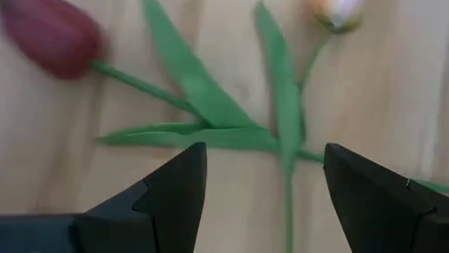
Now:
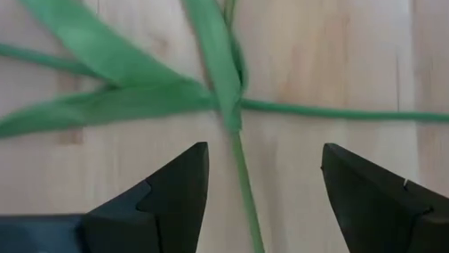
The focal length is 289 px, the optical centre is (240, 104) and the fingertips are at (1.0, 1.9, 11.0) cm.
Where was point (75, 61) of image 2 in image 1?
[183, 99]
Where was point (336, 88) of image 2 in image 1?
[370, 151]
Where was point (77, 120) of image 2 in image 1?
[175, 143]
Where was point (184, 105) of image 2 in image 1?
[255, 147]
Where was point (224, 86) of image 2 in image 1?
[287, 138]
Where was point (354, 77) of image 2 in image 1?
[386, 145]
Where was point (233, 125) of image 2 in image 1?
[287, 167]
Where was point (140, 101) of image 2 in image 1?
[222, 137]
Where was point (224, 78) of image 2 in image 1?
[288, 133]
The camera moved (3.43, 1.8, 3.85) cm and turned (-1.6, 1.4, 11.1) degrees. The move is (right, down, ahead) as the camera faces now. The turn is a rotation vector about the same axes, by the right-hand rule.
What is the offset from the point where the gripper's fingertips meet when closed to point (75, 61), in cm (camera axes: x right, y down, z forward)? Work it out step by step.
In image 1: (183, 99)
Lens distortion: small
With the camera's turn undone = (183, 99) rotated by (1.6, -1.4, -11.1) degrees = (175, 103)
Shift in x = 175 - 75 = 100 px
Pixels from centre = 175 - 240 = -65 px
Depth = (focal length * move right - pixels from centre * move ahead) / shift = (289 * 3.43 - (-65) * 3.85) / 100 = (991.27 - (-250.25)) / 100 = 1241.52 / 100 = 12.4 cm
Right of the camera = (x - centre x) * depth / focal length = (75 - 240) * 12.4 / 289 = -7.1 cm
Down from the camera = (y - centre y) * depth / focal length = (61 - 104) * 12.4 / 289 = -1.8 cm
Offset = (right, down, depth) - fingertips = (-7.1, -1.8, 12.4) - (1.0, 1.9, 11.0) = (-8.1, -3.7, 1.4) cm
Would closing now pinch that exact spot? no
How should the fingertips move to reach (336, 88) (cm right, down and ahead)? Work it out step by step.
In image 1: (370, 151)
Lens distortion: small
With the camera's turn undone = (370, 151) rotated by (1.6, -1.4, -11.1) degrees = (367, 118)
Shift in x = 367 - 336 = 31 px
Pixels from centre = 367 - 240 = 127 px
Depth = (focal length * move right - pixels from centre * move ahead) / shift = (289 * 3.43 - 127 * 3.85) / 31 = (991.27 - 488.95) / 31 = 502.32 / 31 = 16.2 cm
Right of the camera = (x - centre x) * depth / focal length = (336 - 240) * 16.2 / 289 = 5.4 cm
Down from the camera = (y - centre y) * depth / focal length = (88 - 104) * 16.2 / 289 = -0.9 cm
Offset = (right, down, depth) - fingertips = (5.4, -0.9, 16.2) - (1.0, 1.9, 11.0) = (4.4, -2.8, 5.2) cm
Would closing now pinch that exact spot? no
